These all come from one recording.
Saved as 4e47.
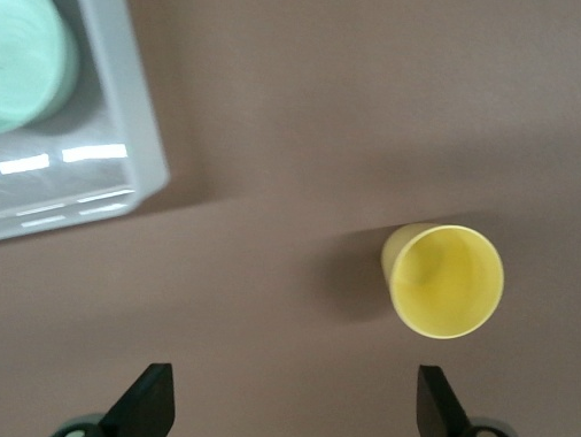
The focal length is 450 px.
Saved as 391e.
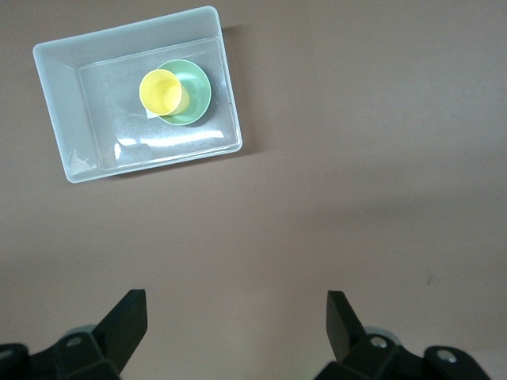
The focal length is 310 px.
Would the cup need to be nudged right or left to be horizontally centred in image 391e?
Right.
